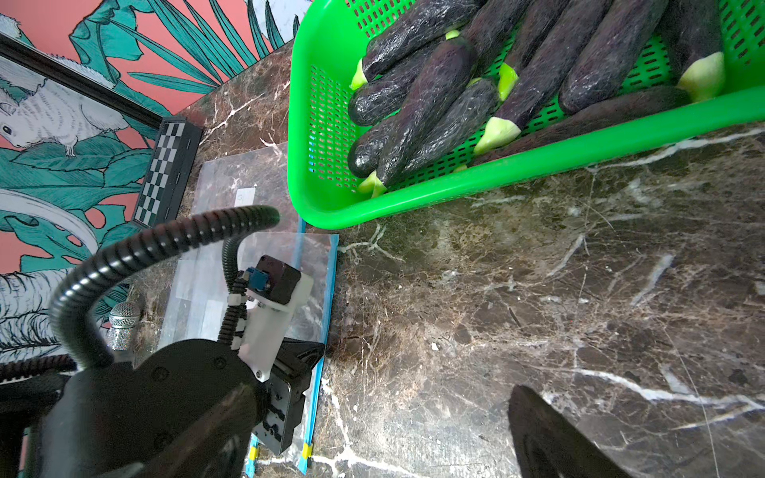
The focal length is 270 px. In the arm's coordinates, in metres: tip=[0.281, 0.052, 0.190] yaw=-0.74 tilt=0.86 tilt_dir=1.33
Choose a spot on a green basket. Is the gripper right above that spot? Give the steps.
Green basket: at (538, 166)
Where the gripper would land: (477, 353)
Error right in the image: about 0.064 m
Error up in the image: about 0.112 m
Image right, in the arm's axes = (cos(yaw), sin(yaw)) = (cos(-0.74), sin(-0.74)) = (0.738, -0.674)
Image up, in the arm's axes = (-sin(yaw), cos(yaw)) = (0.674, 0.738)
Move = error right * image right + error up * image up = 0.064 * (0.738, -0.674) + 0.112 * (0.674, 0.738) = (0.123, 0.040) m
Target = tip + move = (0.281, 0.052) + (0.123, 0.040) = (0.404, 0.092) m
Distance to move = sqrt(0.123^2 + 0.040^2) = 0.129 m
Lined up (within 0.02 m)? 0.129 >= 0.02, so no
